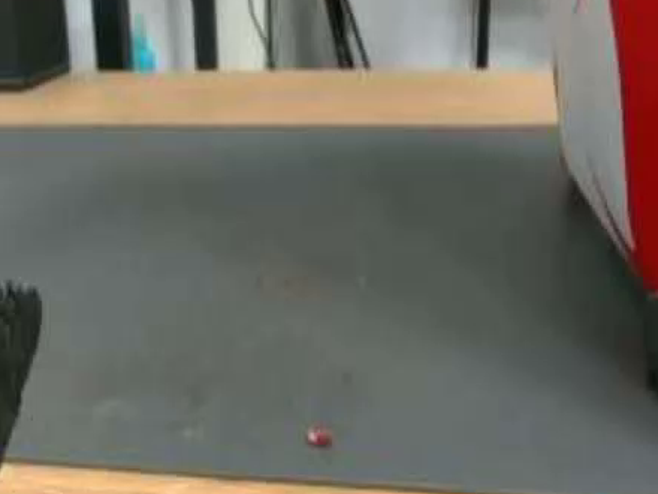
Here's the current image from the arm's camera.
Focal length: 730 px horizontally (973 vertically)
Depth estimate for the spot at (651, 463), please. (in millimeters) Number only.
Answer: 242
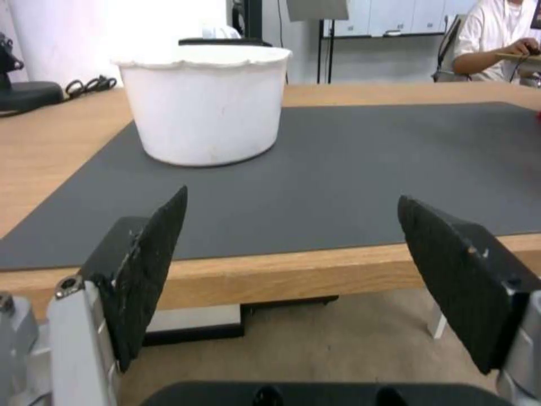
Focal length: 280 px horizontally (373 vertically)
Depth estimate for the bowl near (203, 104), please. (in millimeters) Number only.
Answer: 300
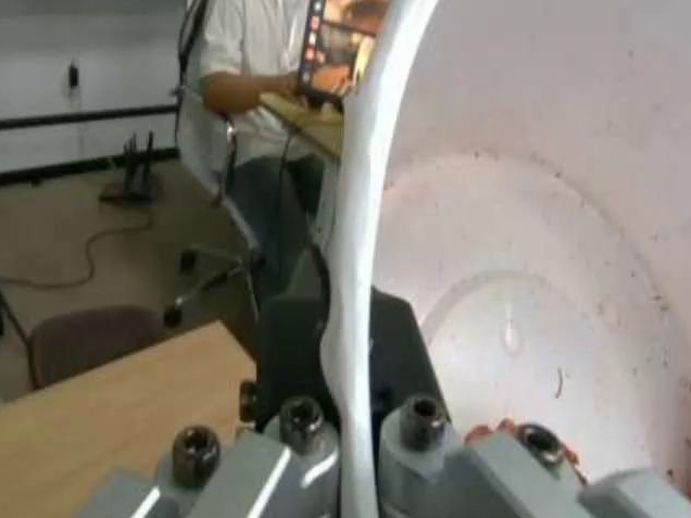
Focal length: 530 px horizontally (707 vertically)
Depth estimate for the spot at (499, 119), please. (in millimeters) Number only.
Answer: 223
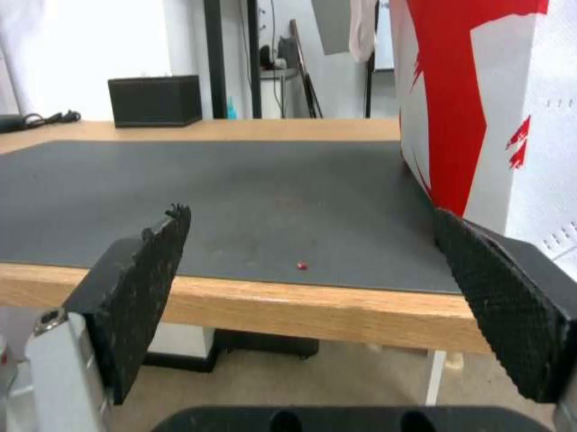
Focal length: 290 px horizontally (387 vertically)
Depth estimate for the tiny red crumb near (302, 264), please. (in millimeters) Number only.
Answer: 252
